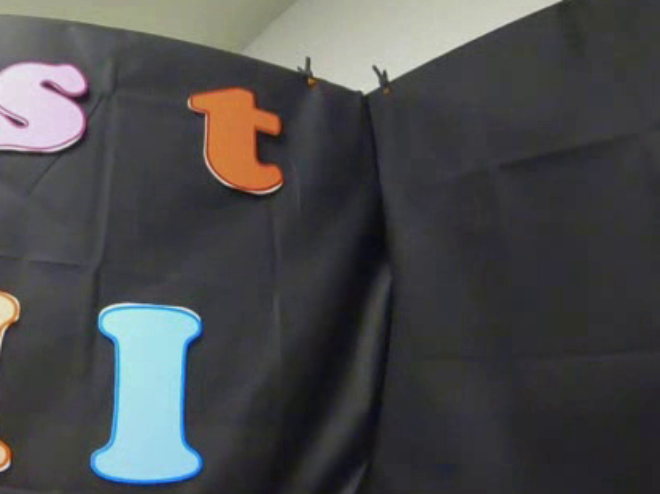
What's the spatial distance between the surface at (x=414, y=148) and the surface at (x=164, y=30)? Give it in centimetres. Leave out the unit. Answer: 164.1
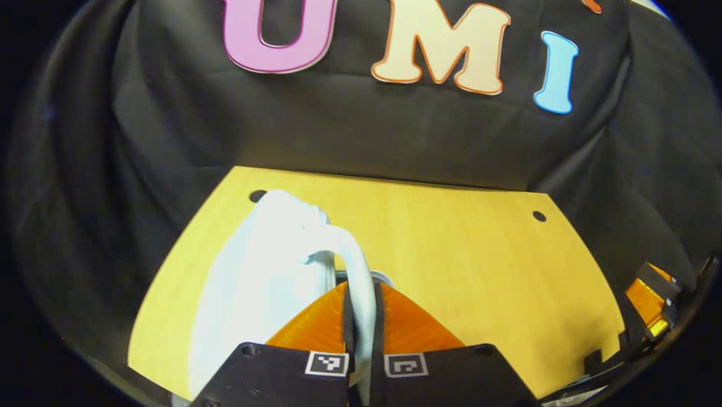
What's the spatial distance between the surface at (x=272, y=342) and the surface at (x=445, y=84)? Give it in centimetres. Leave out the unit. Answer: 62.1
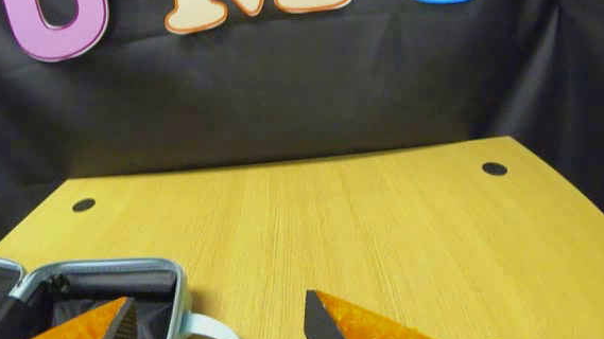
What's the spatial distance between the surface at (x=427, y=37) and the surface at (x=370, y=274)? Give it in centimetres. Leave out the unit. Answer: 55.5
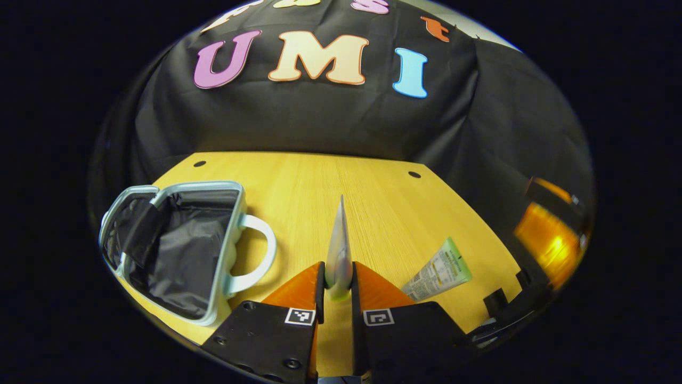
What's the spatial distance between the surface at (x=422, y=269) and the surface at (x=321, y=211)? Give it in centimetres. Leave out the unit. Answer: 24.6
